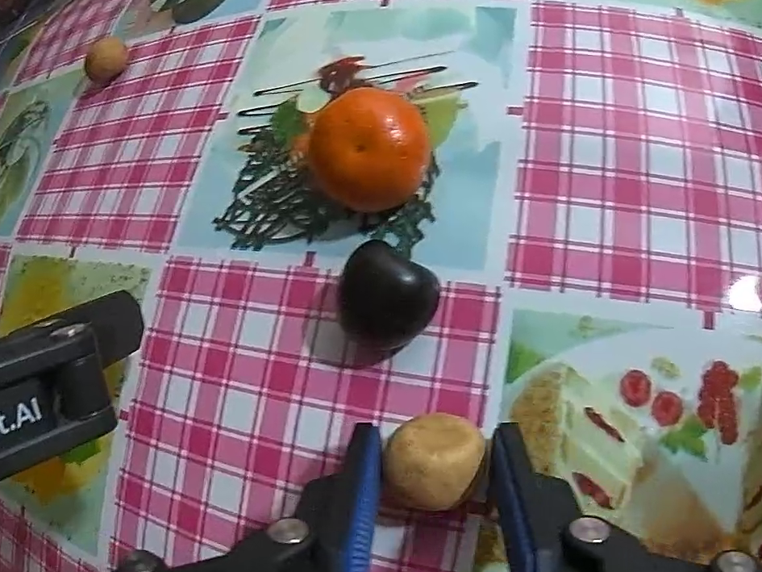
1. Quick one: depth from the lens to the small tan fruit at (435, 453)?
Somewhere near 4.4 in.
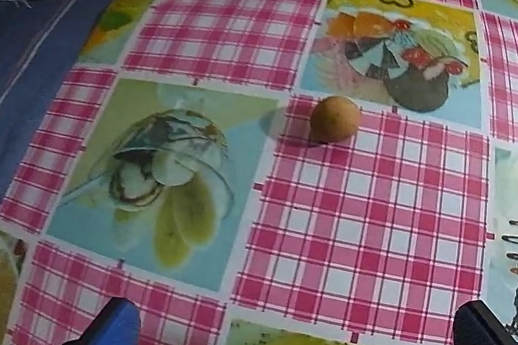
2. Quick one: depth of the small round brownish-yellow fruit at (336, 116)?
Somewhere near 7.5 in.
